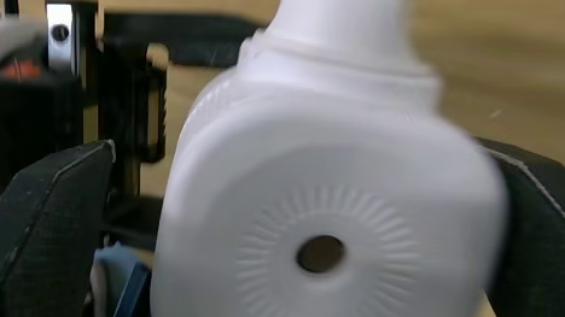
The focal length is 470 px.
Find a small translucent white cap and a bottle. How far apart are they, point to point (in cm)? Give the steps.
Small translucent white cap: at (350, 27), depth ≈ 7.4 cm
Bottle: at (331, 228), depth ≈ 7.5 cm
Gap in the image plane ≈ 3.2 cm
Depth gap = 7.5 - 7.4 = 0.1 cm
Distance = sqrt(gap in the image plane^2 + depth gap^2) = sqrt(3.2^2 + 0.1^2) = 3.2 cm
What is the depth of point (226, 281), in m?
0.077
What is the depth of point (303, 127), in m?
0.072
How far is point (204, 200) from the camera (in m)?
0.076
